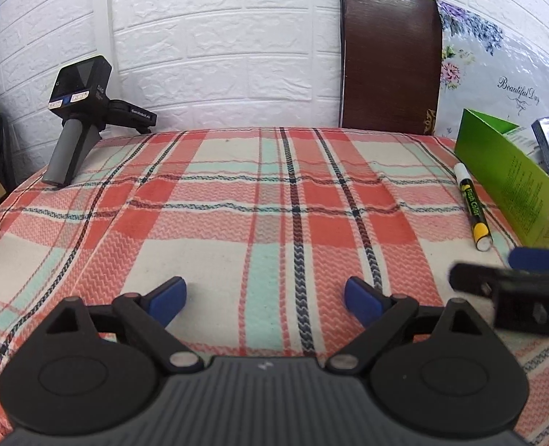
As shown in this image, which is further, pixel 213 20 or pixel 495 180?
pixel 213 20

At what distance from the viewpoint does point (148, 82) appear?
367 mm

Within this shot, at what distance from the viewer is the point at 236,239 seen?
18.5 cm

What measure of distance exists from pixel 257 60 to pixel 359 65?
15.7cm

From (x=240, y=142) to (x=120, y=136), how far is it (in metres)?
0.224

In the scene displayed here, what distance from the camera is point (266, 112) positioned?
1.349ft

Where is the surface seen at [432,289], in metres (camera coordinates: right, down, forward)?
(0.100, 0.042, 0.148)

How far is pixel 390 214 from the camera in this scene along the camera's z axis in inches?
8.24

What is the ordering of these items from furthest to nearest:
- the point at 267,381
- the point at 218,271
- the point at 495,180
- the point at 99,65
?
the point at 99,65 > the point at 495,180 > the point at 218,271 > the point at 267,381

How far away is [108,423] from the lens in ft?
0.114

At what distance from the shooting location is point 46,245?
185 mm

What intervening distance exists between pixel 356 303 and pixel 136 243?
15.0 cm

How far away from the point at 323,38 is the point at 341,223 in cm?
31.2

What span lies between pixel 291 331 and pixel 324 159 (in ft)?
0.686

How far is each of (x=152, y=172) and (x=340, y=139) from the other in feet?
0.798

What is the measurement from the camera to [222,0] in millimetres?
297

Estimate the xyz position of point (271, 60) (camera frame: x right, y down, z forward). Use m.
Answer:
(-0.002, -0.247, 0.360)

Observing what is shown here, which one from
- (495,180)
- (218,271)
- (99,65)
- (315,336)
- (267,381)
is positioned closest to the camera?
(267,381)

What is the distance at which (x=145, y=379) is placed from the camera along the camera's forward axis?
1.98 inches

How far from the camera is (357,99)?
382mm

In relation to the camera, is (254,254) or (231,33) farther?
(231,33)

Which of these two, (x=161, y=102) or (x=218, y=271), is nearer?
(x=218, y=271)

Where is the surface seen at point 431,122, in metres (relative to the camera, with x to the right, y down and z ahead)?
(0.275, -0.172, 0.393)
